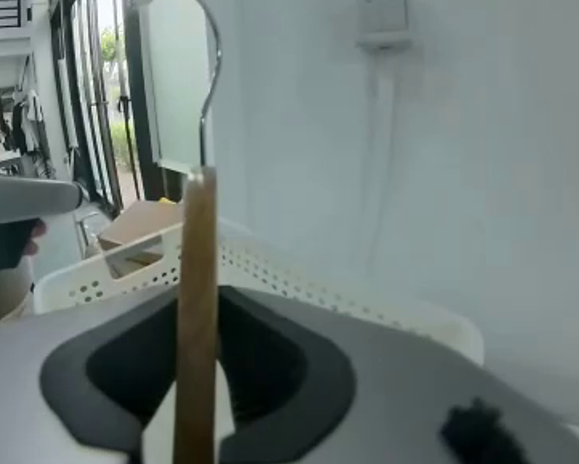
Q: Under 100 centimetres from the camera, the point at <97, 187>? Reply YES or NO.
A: NO
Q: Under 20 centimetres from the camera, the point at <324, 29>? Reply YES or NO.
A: NO
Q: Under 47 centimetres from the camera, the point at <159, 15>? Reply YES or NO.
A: NO
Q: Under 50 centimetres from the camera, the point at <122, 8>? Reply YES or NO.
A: NO
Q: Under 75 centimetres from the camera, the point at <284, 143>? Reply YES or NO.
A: YES
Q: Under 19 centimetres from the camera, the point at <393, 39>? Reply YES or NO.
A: NO
